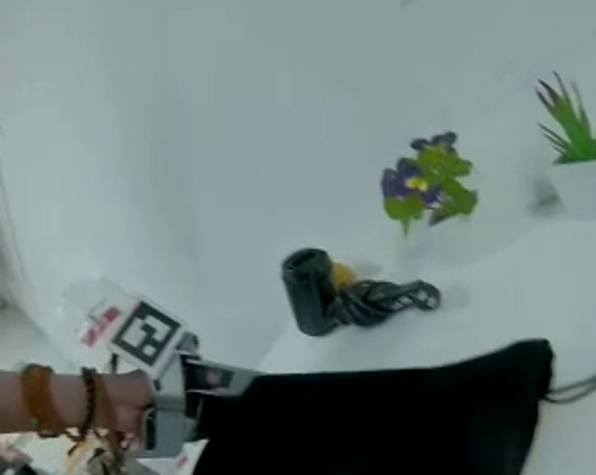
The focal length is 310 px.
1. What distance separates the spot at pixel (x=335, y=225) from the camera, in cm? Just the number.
57.0
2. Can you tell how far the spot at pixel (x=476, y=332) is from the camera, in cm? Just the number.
24.9
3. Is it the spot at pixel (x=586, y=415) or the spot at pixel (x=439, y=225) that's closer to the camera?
spot at pixel (x=586, y=415)
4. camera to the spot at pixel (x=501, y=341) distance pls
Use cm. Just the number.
21.9
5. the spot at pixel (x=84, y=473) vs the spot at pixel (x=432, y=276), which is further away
spot at pixel (x=84, y=473)
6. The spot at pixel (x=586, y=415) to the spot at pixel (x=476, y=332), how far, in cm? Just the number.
13.3
